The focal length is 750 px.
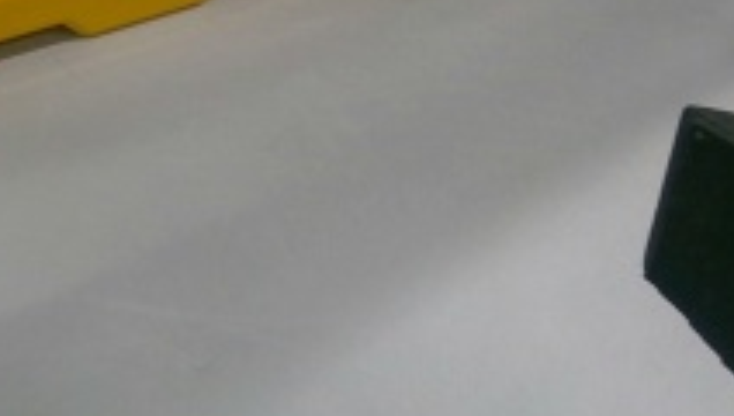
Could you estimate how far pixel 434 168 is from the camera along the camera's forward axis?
22.7cm

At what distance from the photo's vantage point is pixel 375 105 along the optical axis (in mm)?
246

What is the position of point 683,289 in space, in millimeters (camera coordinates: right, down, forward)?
(34, 9, 90)

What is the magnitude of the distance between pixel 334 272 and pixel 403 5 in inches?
5.91

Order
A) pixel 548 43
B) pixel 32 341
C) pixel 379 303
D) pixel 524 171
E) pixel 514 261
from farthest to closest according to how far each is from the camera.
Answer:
1. pixel 548 43
2. pixel 524 171
3. pixel 514 261
4. pixel 379 303
5. pixel 32 341

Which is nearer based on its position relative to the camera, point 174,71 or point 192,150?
point 192,150

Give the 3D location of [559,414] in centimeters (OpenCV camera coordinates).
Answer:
(4.0, 4.4, 17.2)

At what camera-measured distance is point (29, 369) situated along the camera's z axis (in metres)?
0.148

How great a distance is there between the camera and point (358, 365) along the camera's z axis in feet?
0.554

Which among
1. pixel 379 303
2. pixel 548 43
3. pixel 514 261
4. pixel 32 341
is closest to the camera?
pixel 32 341

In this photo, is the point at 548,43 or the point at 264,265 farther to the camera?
the point at 548,43

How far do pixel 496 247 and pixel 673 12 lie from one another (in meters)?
0.191

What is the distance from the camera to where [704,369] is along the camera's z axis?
0.192m

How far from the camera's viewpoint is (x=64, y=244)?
0.174m

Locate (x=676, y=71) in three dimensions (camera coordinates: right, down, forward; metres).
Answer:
(0.114, -0.052, 0.303)

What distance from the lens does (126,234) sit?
0.594 feet

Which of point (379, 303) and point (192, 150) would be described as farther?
point (192, 150)

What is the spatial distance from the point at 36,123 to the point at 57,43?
44mm

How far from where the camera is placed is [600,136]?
25.8 centimetres

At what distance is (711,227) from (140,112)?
17.0 centimetres

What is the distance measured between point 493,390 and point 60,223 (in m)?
0.109

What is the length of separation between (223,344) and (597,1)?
246mm

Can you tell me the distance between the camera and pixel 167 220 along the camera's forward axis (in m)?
0.188
